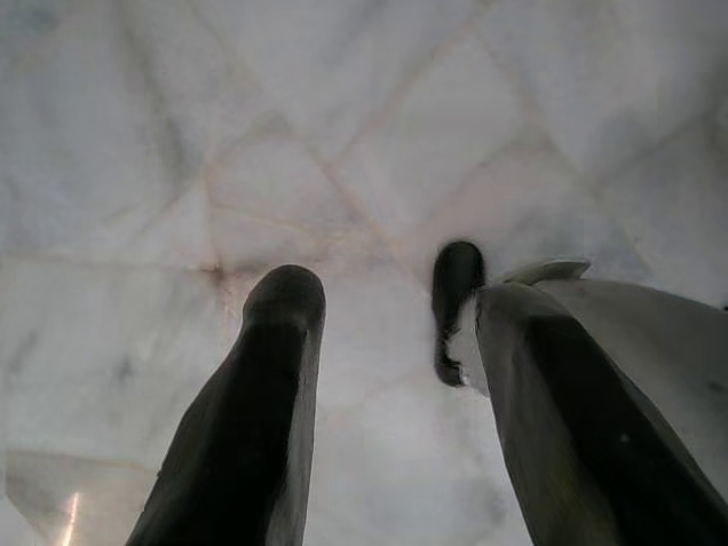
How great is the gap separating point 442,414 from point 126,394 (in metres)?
0.48

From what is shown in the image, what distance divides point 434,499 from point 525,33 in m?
0.63

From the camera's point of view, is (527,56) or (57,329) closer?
(527,56)

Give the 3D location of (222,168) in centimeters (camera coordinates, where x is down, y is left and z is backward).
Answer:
(-14.2, 19.1, -64.1)

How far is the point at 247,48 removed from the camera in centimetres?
61.6

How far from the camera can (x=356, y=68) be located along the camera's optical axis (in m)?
0.60

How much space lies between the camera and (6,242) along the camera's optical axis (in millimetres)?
719

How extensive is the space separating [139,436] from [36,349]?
8.21 inches

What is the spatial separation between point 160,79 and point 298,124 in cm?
20.1

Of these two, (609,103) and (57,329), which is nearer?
(609,103)

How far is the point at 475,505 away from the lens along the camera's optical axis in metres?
0.65

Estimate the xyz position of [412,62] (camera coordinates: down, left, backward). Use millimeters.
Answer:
(-267, -62, -594)

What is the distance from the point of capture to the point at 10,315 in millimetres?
729

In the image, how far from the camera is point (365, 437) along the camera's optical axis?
662 mm

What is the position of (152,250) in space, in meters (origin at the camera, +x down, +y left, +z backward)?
(-0.033, 0.302, -0.677)

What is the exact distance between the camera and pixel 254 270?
2.162ft

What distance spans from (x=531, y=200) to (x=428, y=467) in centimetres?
39.3

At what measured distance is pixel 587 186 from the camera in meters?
0.59

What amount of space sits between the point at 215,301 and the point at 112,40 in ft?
1.26

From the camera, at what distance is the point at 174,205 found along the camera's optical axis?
657 millimetres
